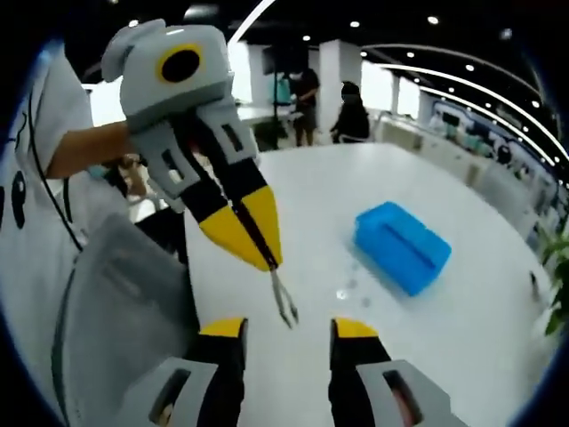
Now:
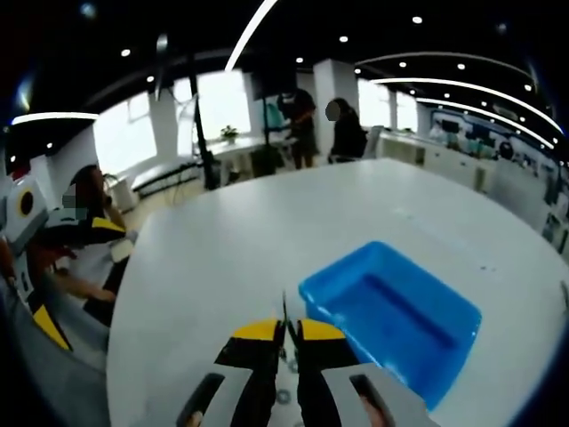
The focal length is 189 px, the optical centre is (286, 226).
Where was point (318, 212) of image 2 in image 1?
[343, 181]
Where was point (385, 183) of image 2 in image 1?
[388, 166]
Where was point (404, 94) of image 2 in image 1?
[407, 81]
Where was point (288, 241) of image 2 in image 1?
[327, 199]
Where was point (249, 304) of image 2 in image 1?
[314, 237]
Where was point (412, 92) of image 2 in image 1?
[416, 81]
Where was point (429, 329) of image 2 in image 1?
[423, 258]
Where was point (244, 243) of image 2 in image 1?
[294, 199]
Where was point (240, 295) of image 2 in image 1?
[306, 232]
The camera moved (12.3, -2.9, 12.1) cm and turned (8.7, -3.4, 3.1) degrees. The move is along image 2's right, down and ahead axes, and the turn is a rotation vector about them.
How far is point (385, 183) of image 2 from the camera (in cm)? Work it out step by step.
In image 1: (388, 166)
Lens distortion: too large to triangulate
Depth: about 54.8 cm
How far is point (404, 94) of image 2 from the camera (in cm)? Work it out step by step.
In image 1: (407, 81)
Lens distortion: too large to triangulate
Depth: about 391.7 cm
